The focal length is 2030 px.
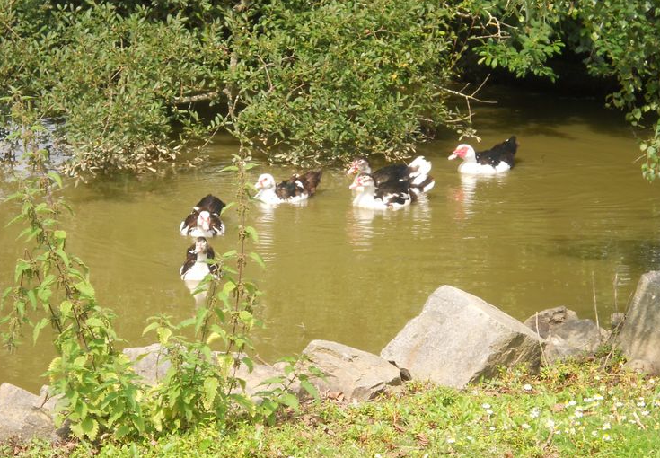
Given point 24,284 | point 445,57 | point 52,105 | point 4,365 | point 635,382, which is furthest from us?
point 445,57

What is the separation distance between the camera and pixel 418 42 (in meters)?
28.3

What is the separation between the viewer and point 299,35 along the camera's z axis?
2789 centimetres

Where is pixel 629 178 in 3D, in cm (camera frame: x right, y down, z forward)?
(412, -70, 2801)

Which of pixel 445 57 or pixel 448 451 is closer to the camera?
pixel 448 451

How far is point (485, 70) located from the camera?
41787 millimetres

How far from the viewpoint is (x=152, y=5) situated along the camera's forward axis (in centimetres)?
3115

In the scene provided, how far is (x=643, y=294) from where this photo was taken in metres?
14.1

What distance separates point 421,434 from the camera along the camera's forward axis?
1175 cm

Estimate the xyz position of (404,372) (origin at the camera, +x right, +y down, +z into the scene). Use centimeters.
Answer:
(52, 100, 1412)

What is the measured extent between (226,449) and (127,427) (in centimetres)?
60

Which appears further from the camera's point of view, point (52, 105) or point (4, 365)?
point (52, 105)

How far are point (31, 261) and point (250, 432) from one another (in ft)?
5.22

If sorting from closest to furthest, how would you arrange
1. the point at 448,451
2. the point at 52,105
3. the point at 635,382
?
the point at 448,451 < the point at 635,382 < the point at 52,105

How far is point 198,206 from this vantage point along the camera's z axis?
947 inches

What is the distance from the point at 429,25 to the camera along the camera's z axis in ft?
92.3

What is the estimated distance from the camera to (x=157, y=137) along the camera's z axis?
27.7 metres

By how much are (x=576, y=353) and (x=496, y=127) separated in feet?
69.4

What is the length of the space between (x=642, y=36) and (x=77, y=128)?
34.8ft

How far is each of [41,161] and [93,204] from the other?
13644 millimetres

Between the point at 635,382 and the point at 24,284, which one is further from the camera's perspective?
the point at 24,284

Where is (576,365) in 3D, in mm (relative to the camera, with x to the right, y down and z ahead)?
(1708, 947, 14055)

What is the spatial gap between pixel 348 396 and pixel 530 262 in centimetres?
824
